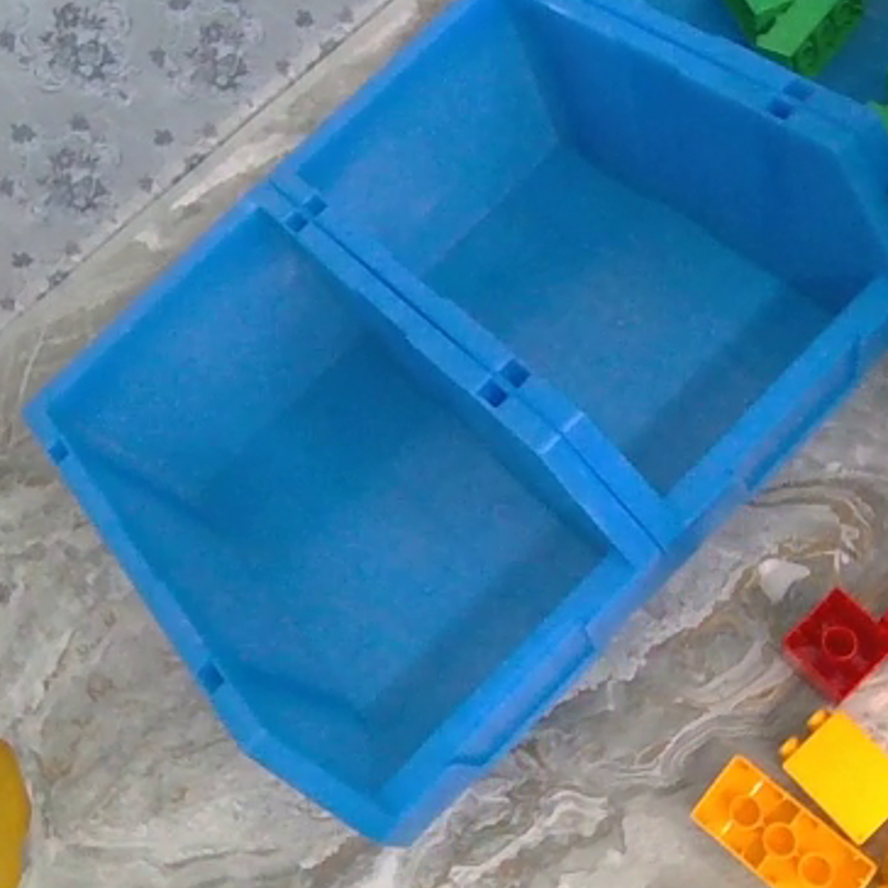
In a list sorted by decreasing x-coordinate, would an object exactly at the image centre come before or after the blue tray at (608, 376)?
after
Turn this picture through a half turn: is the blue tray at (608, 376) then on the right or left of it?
left
